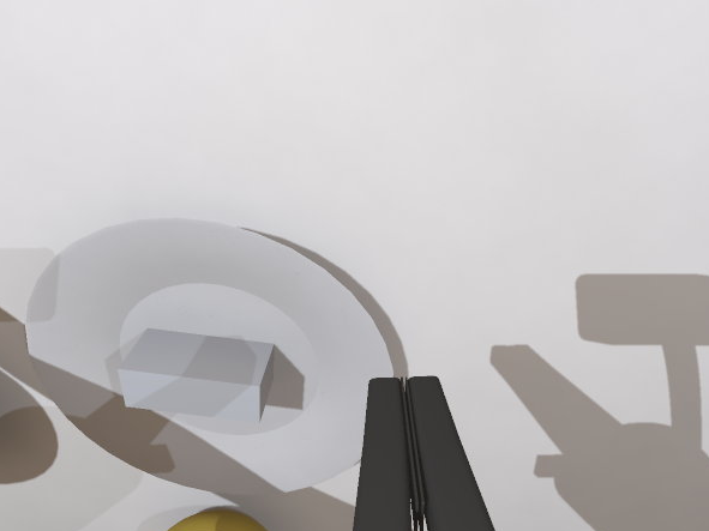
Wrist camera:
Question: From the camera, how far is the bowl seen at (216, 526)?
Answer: around 361mm

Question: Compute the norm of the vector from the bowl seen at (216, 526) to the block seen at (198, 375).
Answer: around 170mm

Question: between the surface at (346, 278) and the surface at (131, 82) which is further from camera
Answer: the surface at (346, 278)

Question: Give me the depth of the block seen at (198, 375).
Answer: around 267mm

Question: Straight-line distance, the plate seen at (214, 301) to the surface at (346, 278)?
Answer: around 83mm

